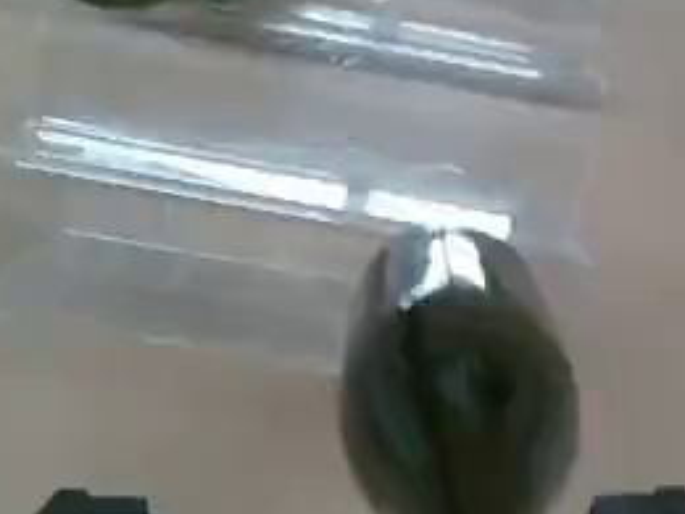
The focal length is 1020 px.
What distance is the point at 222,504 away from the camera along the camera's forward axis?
26.38 inches

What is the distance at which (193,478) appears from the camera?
667 mm

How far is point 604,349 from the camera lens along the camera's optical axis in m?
0.632

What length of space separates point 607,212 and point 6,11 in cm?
37.4

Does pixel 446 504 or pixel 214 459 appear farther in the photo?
pixel 214 459

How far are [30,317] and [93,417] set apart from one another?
74 mm

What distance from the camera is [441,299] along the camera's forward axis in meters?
0.365

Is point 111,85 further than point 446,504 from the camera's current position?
Yes

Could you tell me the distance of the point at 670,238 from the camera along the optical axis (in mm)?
613

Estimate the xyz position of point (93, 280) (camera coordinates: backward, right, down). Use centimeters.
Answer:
(-63.9, -15.0, 1.4)

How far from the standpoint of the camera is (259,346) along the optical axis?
644 millimetres

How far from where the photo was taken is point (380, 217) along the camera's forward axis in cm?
61.9

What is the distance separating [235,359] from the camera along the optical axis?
2.122 ft

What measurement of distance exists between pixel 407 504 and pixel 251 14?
14.77 inches

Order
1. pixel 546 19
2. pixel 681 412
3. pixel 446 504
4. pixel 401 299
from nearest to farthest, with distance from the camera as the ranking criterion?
pixel 446 504
pixel 401 299
pixel 546 19
pixel 681 412

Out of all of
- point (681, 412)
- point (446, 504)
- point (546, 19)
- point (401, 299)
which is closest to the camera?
point (446, 504)

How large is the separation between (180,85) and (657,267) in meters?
0.309

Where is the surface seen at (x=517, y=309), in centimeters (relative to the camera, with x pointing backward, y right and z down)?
(-36.4, 6.3, 1.9)

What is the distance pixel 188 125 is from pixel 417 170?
0.139m

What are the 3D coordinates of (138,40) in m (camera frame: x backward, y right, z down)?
(-0.603, -0.118, -0.127)

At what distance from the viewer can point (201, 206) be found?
24.62 inches

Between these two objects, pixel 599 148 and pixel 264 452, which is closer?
pixel 599 148

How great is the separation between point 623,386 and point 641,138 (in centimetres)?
15.8
